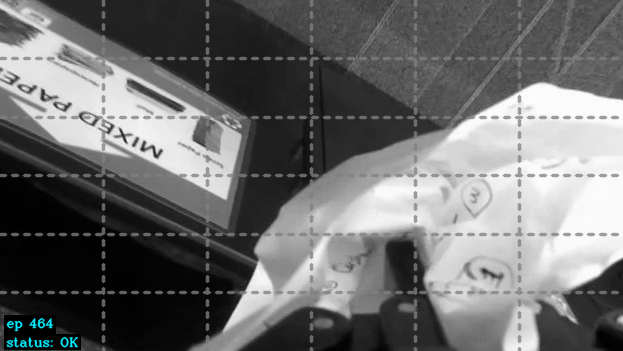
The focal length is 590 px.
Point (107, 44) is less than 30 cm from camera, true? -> no
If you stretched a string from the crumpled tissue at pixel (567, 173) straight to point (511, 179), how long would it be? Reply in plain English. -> The distance is about 1.3 cm.
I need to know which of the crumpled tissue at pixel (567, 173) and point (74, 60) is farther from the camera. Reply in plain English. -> Point (74, 60), I'd say.
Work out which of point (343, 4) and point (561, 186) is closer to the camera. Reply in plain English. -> Point (561, 186) is in front.
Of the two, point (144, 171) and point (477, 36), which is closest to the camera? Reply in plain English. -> It looks like point (144, 171) is nearer.
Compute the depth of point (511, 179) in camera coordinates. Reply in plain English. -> Depth: 14.0 cm.
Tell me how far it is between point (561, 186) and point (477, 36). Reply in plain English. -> 97.5 cm
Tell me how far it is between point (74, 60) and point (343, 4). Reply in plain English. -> ~58.2 cm
